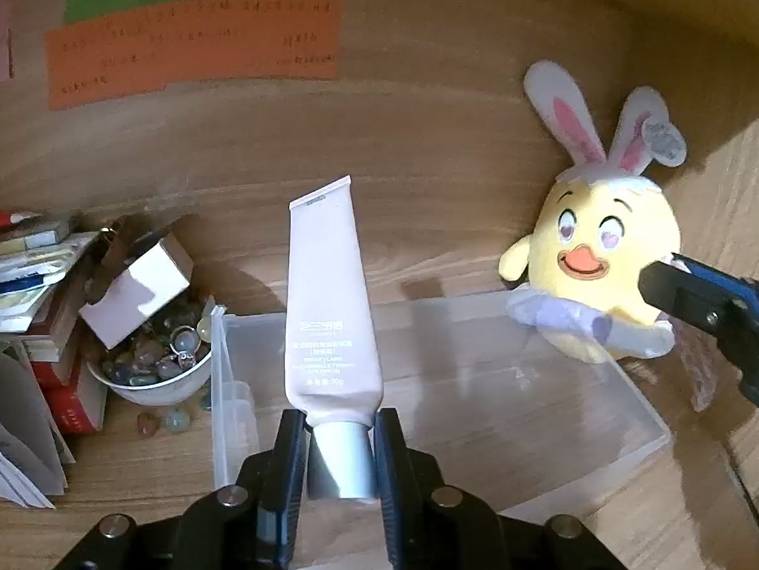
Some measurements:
1. Which side of the image would the yellow plush chick at x=606, y=221 move toward on its way to the white tube at x=333, y=369, the left or the right?
A: right
B: left
B
2. Is the white tube at x=333, y=369 less than 2 cm wide from edge to edge?
A: No
B: Yes
A
3. Considering only the image's vertical axis, to reach the white tube at x=333, y=369, which way does the yellow plush chick at x=606, y=221 need to move?
A: down
B: up
A
4. Look at the yellow plush chick at x=606, y=221. Is the white tube at x=333, y=369 farther from the camera than that, or closer?
A: farther
B: closer
B
